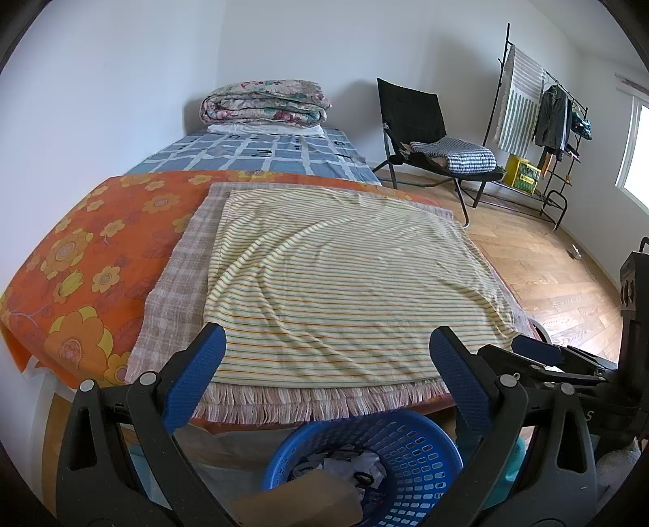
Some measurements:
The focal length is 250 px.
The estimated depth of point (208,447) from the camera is 13.1 inches.
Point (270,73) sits 56.4 inches from the camera.
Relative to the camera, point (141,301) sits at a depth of 11.1 inches.
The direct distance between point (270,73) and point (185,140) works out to 34.9 inches.
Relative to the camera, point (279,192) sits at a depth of 21.7 inches.
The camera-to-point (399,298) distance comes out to 14.1 inches.
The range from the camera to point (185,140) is 41.4 inches.
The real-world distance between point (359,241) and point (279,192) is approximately 8.8 inches.
